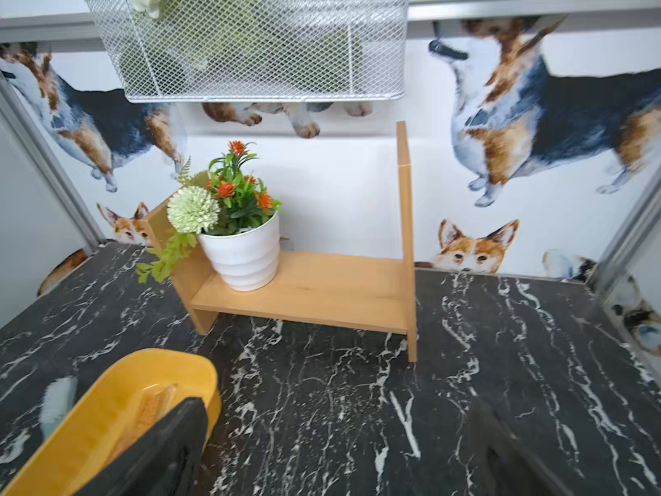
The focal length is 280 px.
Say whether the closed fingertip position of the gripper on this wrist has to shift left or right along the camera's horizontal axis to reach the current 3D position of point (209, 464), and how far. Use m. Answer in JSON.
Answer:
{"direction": "left", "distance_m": 0.154}

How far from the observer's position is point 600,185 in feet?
1.525

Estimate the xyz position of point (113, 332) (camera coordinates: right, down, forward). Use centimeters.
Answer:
(-40.2, 14.7, 52.4)

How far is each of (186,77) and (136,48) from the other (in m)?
0.069

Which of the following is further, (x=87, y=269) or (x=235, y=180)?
(x=87, y=269)

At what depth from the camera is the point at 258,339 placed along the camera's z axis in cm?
49.0

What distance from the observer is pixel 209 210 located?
391 mm

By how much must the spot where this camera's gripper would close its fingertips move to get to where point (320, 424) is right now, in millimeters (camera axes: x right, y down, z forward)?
(-16, 171, 279)

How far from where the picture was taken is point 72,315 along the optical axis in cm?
56.6

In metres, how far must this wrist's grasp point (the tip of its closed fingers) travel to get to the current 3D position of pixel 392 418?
0.333

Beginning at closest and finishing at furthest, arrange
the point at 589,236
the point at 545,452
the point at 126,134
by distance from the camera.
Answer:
1. the point at 545,452
2. the point at 589,236
3. the point at 126,134

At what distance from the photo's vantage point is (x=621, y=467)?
310mm

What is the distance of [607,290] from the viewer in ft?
1.693

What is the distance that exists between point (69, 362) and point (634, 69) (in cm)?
97.3

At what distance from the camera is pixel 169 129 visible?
589 mm

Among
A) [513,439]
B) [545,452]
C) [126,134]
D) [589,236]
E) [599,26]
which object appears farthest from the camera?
[126,134]

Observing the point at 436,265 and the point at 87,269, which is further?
the point at 87,269

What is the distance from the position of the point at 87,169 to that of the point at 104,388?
0.521 m

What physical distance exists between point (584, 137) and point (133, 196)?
0.930m

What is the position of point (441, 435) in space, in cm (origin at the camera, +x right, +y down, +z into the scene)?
(14.4, 22.7, 35.1)

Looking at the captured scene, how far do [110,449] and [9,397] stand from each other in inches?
8.49

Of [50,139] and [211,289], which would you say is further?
[50,139]

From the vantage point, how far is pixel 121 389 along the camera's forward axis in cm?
41.4

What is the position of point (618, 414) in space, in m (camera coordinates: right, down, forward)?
(0.383, 0.206, 0.354)

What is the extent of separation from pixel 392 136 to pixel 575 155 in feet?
0.997

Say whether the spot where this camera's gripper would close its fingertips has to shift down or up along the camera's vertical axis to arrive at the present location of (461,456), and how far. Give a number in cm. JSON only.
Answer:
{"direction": "down", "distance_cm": 18.6}

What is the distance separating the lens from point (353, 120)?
1.665ft
